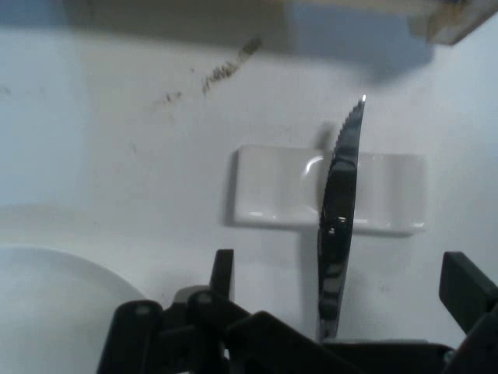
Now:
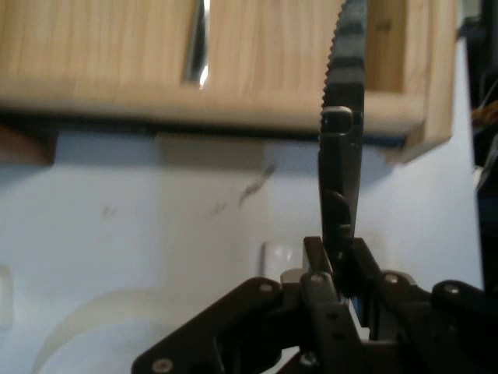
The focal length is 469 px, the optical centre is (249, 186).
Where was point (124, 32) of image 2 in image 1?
out of view
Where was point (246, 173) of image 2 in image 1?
[215, 47]
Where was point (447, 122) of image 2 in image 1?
out of view
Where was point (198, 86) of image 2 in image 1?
out of view
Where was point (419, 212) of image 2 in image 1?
[468, 118]
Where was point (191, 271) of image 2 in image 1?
[124, 190]
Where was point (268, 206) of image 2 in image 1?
[247, 98]
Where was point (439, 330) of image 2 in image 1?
on the gripper
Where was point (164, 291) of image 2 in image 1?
[81, 219]
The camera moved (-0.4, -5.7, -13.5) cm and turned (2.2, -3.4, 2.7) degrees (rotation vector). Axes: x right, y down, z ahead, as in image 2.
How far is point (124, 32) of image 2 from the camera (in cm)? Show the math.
Same point in image 1: out of view, so can't triangulate
Depth by eye ≈ 40.0 cm
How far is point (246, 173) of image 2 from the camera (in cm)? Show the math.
Same point in image 1: (215, 47)
Lens distortion: small
With the camera's turn undone = (215, 47) rotated by (-2.2, 3.4, -2.7) degrees = (237, 68)
Parallax in y = 68 − 173 = -105 px
Pixels from centre = 68 − 186 = -118 px
Depth = (focal length × move down − pixels from centre × move ahead) ÷ parallax = (469 × (-5.7) − (-118) × (-13.5)) ÷ (-105) = (-2673.3 − 1593) ÷ (-105) = -4266.3 ÷ (-105) = 40.6 cm
